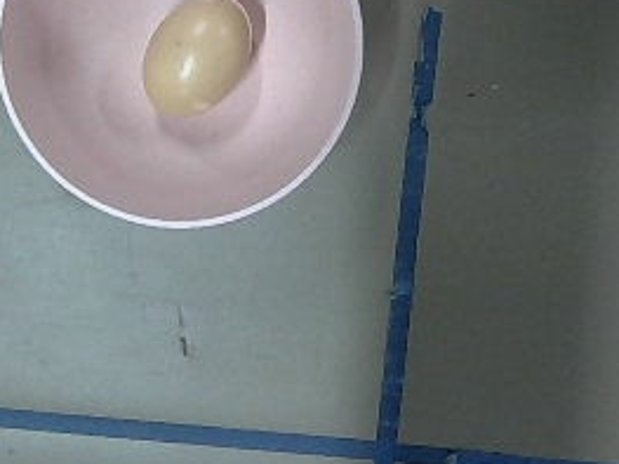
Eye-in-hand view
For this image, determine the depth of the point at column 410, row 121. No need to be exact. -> Around 20 inches.
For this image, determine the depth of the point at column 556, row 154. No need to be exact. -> Around 20 inches.
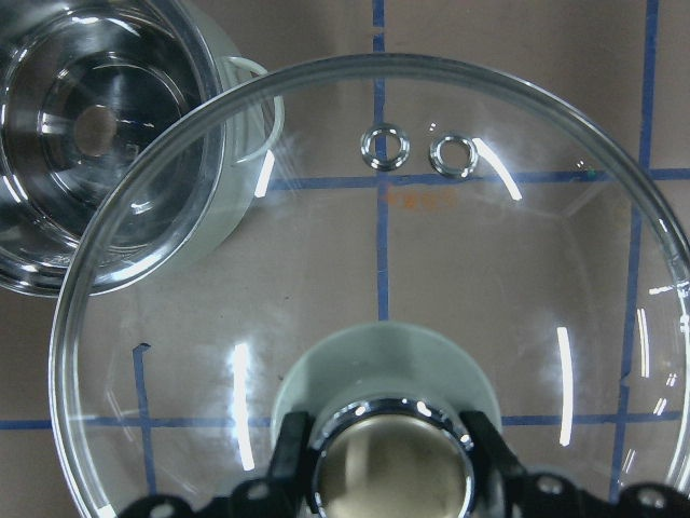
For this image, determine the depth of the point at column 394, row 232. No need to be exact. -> Around 18 inches.
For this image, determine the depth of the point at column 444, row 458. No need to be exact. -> Around 5 inches.
